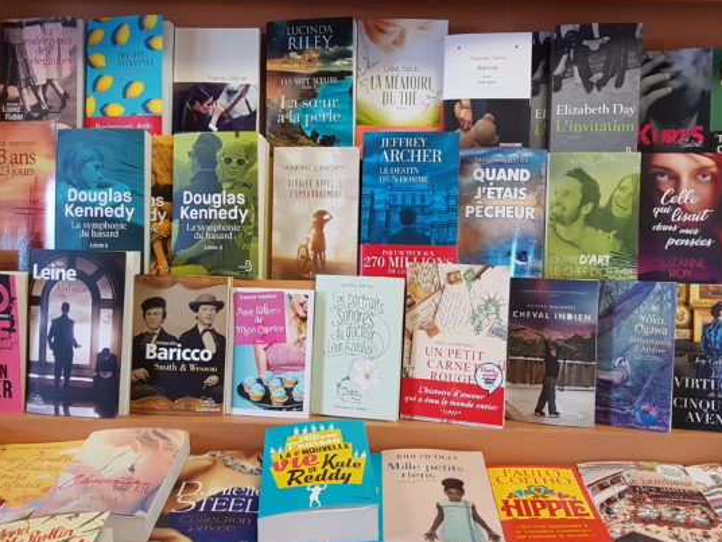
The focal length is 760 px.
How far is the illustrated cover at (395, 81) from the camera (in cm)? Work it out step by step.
Opposite edges: (361, 19), (361, 144)
Real span ≈ 21.2 cm
Span in the image = 144 - 19 = 125 px
Depth = focal length × real span / span in the image = 760 × 21.2 / 125 = 128.9 cm
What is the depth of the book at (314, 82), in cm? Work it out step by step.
Opposite edges: (308, 19), (308, 146)
Real span ≈ 21.7 cm
Span in the image = 146 - 19 = 127 px
Depth = focal length × real span / span in the image = 760 × 21.7 / 127 = 129.9 cm
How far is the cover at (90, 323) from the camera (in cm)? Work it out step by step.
Opposite edges: (84, 251), (78, 416)
Real span ≈ 23.9 cm
Span in the image = √((84 - 78)² + (416 - 251)²) = 165 px
Depth = focal length × real span / span in the image = 760 × 23.9 / 165 = 110.1 cm
